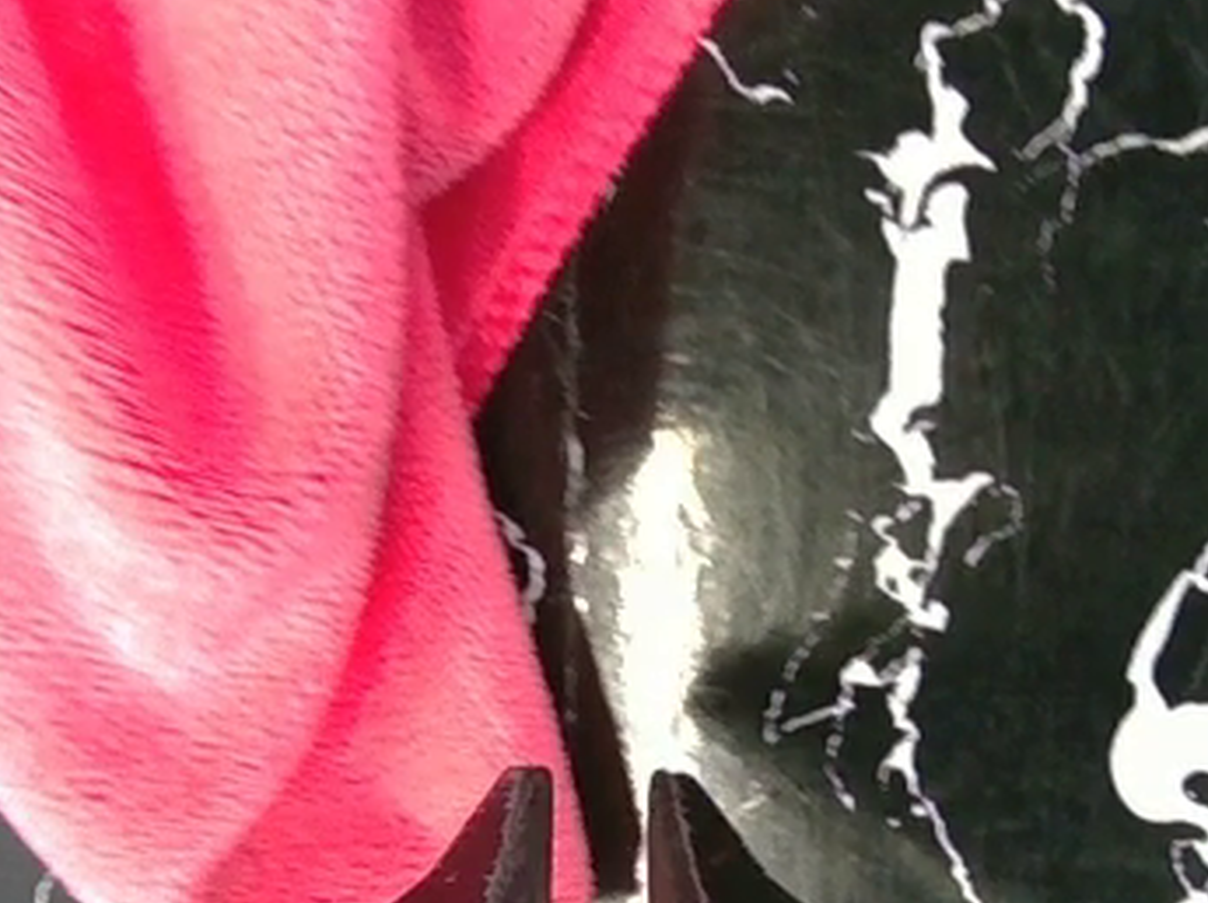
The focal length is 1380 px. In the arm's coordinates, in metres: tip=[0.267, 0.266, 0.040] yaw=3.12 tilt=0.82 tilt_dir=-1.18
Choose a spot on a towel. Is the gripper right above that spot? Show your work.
Towel: pixel (82, 169)
Where the gripper would land: (687, 755)
Offset right in the image ≈ -0.036 m
Offset up in the image ≈ 0.064 m
Image right, in the arm's axes = (cos(yaw), sin(yaw)) = (cos(3.12), sin(3.12)) = (-1.000, 0.022)
Image up, in the arm's axes = (-sin(yaw), cos(yaw)) = (-0.022, -1.000)
Move = offset right × image right + offset up × image up = -0.036 × (-1.000, 0.022) + 0.064 × (-0.022, -1.000) = (0.035, -0.065) m
Target = tip + move = (0.267, 0.266) + (0.035, -0.065) = (0.302, 0.201) m
Distance to move = √(0.035² + (-0.065)²) = 0.074 m
Lined up (within 0.02 m)? 0.074 ≥ 0.02, so no
